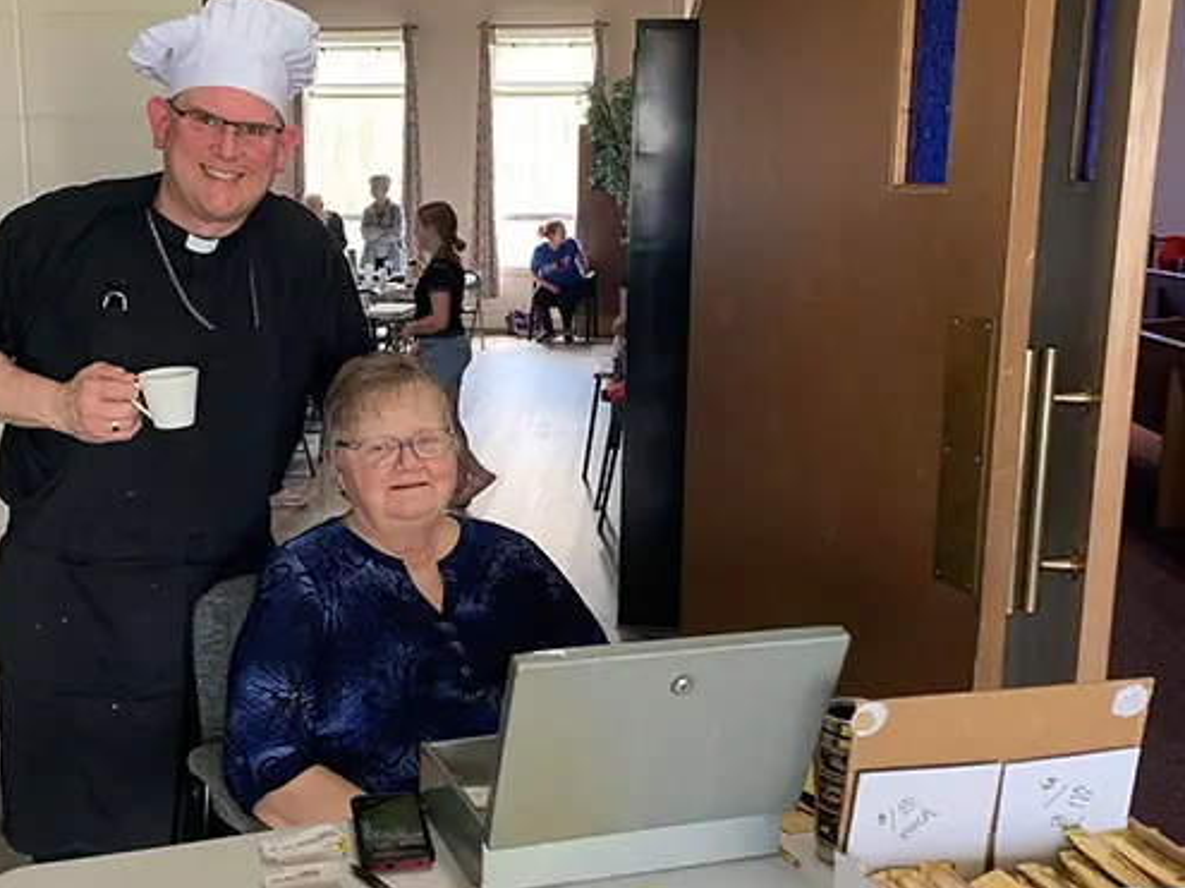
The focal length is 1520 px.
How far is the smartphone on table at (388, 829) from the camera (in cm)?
162.6
